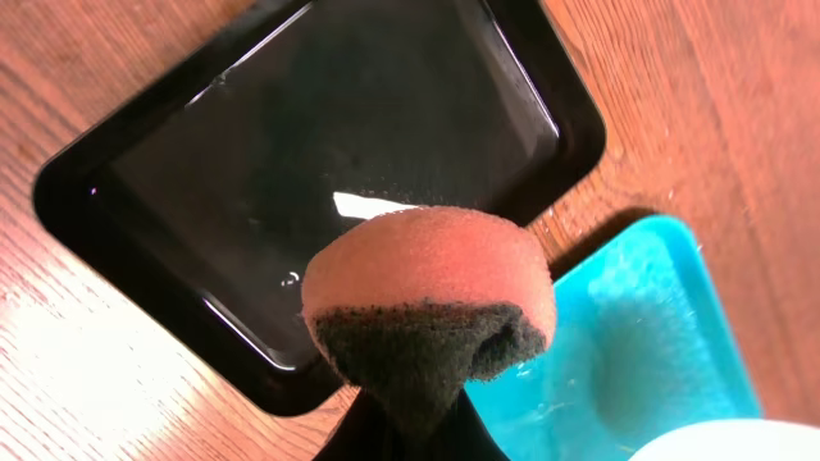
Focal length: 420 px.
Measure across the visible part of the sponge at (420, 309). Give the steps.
Real size ≈ 4.6 cm
Opposite edges: (338, 372), (523, 231)
Size in pixels = √((523 − 338)² + (372 − 231)²) = 233 px
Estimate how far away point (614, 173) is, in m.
0.317
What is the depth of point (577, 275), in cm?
32.4
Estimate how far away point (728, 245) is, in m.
0.364
